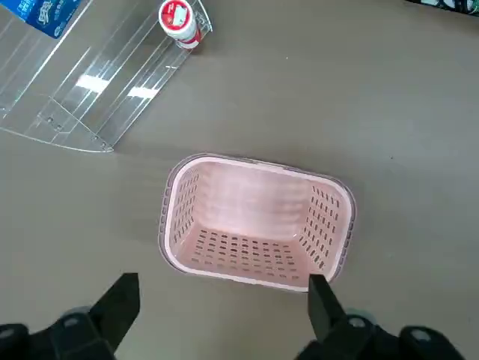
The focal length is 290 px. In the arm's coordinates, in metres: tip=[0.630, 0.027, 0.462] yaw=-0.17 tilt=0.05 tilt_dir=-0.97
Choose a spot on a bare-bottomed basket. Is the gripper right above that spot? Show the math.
Bare-bottomed basket: at (240, 277)
Where the gripper would land: (232, 172)
Gap right in the image: about 0.013 m
Gap up in the image: about -0.155 m
Image right, in the arm's axes = (cos(yaw), sin(yaw)) = (cos(-0.17), sin(-0.17)) = (0.986, -0.169)
Image up, in the arm's axes = (-sin(yaw), cos(yaw)) = (0.169, 0.986)
Move = gap right * image right + gap up * image up = 0.013 * (0.986, -0.169) + (-0.155) * (0.169, 0.986) = (-0.013, -0.155) m
New position = tip + move = (0.630, 0.027) + (-0.013, -0.155) = (0.617, -0.128) m
Distance to move = sqrt((-0.013)^2 + (-0.155)^2) = 0.156 m
Lined up (within 0.02 m)? 0.156 >= 0.02, so no
